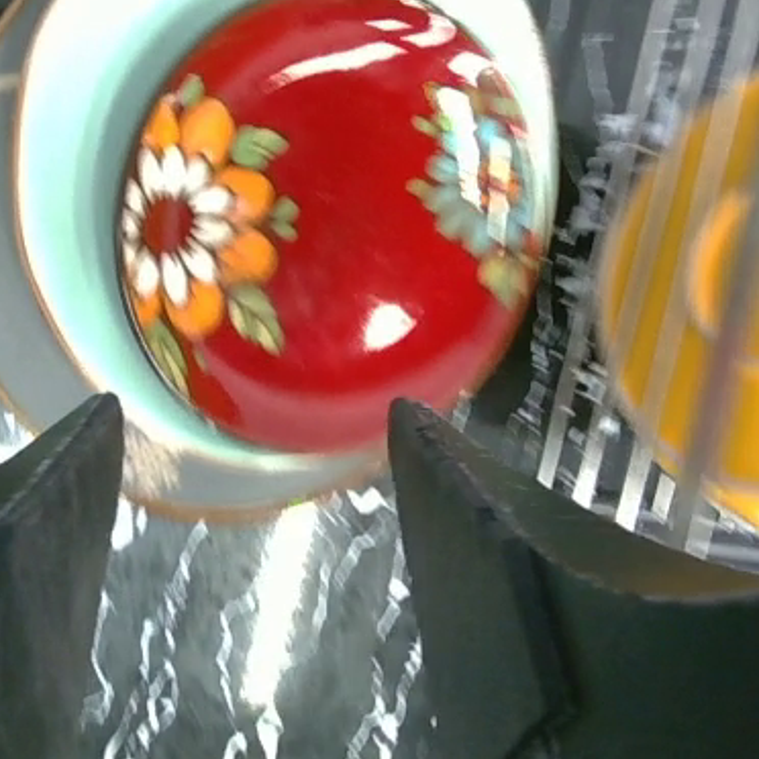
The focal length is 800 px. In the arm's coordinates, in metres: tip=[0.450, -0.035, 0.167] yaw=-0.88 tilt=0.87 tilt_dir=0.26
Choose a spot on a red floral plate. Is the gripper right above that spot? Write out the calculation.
Red floral plate: pixel (311, 209)
Where the gripper would land: (110, 349)
Gap right in the image ≈ 0.070 m
Gap up in the image ≈ 0.044 m
Image right, in the arm's axes = (cos(yaw), sin(yaw)) = (cos(-0.88), sin(-0.88)) = (0.637, -0.771)
Image up, in the arm's axes = (-sin(yaw), cos(yaw)) = (0.771, 0.637)
Move = gap right × image right + gap up × image up = 0.070 × (0.637, -0.771) + 0.044 × (0.771, 0.637) = (0.079, -0.026) m
Goal = tip + move = (0.450, -0.035) + (0.079, -0.026) = (0.529, -0.061) m
Length of the move = √(0.079² + (-0.026)²) = 0.083 m
Lined up (within 0.02 m)? 0.083 ≥ 0.02, so no
